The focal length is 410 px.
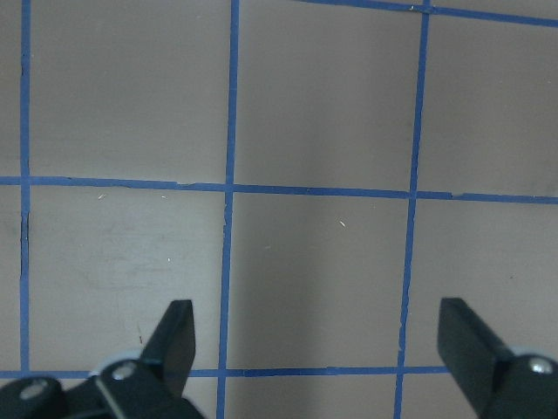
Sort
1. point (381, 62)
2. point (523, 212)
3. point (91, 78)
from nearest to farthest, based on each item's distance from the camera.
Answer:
1. point (91, 78)
2. point (381, 62)
3. point (523, 212)

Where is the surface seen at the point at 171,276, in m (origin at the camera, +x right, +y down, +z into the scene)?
(-0.144, 0.086, 0.512)

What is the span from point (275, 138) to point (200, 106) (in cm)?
10.0

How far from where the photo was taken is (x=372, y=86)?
20.58 inches

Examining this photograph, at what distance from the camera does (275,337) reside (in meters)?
0.533

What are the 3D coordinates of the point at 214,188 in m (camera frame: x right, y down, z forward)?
(-0.089, -0.025, 0.510)

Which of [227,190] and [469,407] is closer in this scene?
[227,190]

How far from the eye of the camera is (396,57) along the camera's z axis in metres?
0.523

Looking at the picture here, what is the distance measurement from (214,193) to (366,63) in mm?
255

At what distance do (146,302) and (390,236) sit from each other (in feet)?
1.062

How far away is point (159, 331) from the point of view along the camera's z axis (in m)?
0.120

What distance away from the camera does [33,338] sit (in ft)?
1.634

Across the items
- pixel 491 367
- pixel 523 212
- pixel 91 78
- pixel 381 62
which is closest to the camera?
pixel 491 367

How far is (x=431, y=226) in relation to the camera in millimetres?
546

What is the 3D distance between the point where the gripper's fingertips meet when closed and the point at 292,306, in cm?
38.4

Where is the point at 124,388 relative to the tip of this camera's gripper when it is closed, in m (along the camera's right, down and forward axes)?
(-0.048, 0.002, -0.066)

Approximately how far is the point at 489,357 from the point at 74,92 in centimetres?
51.4

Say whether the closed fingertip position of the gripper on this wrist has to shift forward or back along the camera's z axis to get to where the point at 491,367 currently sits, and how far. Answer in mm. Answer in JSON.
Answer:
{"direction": "back", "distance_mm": 52}

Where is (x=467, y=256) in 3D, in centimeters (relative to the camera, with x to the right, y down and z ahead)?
(24.8, 6.6, 55.6)

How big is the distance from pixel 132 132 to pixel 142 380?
0.446 meters

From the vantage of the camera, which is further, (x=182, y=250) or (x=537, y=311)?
(x=537, y=311)

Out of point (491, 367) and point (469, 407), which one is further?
point (469, 407)

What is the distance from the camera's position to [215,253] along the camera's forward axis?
1.693ft

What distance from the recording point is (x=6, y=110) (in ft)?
1.559

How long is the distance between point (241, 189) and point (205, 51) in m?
0.173

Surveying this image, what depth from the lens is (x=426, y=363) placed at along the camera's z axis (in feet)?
1.839

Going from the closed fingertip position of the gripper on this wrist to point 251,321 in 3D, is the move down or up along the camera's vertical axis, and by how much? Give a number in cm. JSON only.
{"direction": "down", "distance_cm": 10.8}
